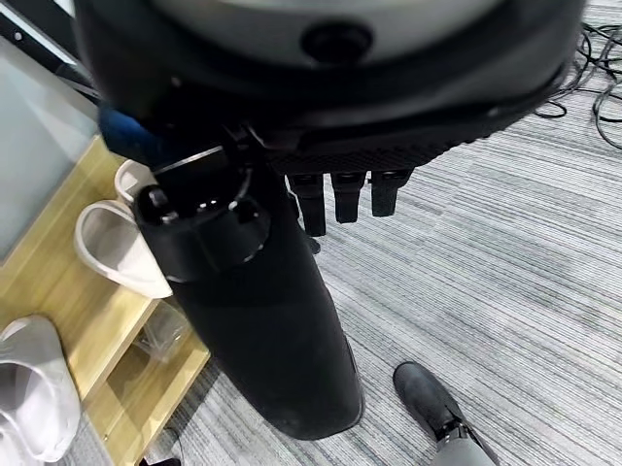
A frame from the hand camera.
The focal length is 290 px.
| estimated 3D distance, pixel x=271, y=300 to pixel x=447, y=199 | 667 mm |
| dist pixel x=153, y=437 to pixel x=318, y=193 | 669 mm |
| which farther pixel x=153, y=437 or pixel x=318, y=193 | pixel x=153, y=437 |
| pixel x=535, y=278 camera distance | 546 mm |
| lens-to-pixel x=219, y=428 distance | 627 mm |
